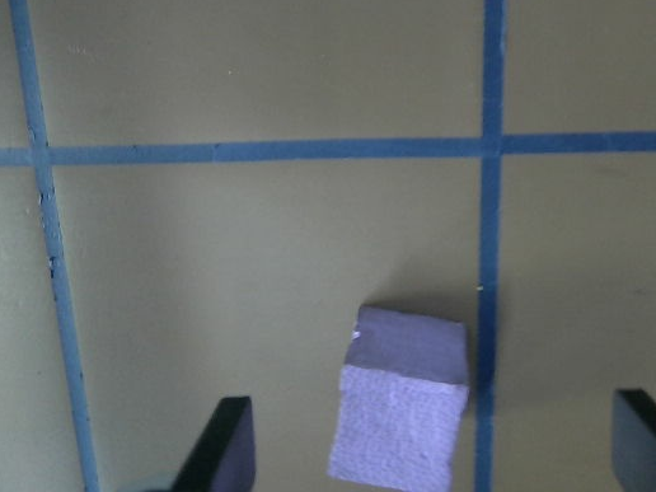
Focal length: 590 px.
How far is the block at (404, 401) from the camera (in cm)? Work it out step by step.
True size ≈ 5.8 cm
Edges: (340, 390), (463, 412)
Apparent size = √((463 - 340)² + (412 - 390)²) = 125 px
Depth = focal length · true size / apparent size = 590 · 5.8 / 125 = 27.4 cm
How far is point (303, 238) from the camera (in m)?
0.329
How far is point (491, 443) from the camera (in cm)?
34.6
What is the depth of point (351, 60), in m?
0.305
